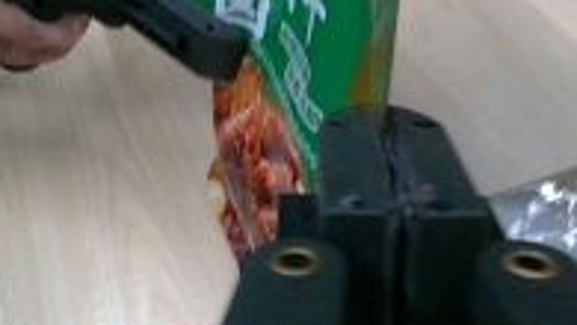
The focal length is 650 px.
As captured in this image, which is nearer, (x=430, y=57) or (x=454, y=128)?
(x=454, y=128)

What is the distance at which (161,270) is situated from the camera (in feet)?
0.93

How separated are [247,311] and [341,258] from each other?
13 millimetres

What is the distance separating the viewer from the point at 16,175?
13.41 inches

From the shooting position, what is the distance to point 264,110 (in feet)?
0.69

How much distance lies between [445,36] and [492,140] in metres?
0.07

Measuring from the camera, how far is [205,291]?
270 mm

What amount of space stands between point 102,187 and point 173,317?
8.5 cm

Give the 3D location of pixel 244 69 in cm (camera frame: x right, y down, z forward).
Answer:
(-1.5, -3.2, 21.9)

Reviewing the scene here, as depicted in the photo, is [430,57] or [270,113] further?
[430,57]

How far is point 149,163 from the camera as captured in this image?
32.0 centimetres

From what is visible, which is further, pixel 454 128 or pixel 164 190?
pixel 164 190

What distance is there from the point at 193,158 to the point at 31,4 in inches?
4.55

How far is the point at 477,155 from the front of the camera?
0.27 metres

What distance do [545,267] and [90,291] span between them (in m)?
0.25

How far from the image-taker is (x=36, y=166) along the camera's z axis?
0.34 m

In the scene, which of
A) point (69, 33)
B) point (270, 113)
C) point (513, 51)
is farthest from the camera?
point (513, 51)

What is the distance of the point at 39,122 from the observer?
359 millimetres

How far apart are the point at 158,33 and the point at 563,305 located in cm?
18.4

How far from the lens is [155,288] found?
0.28 meters

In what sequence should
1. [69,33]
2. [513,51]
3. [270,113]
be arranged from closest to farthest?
[270,113] < [69,33] < [513,51]

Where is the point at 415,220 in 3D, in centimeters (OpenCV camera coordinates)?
(1.5, 0.7, 7.5)

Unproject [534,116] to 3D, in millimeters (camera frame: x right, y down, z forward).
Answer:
(106, -20, 274)
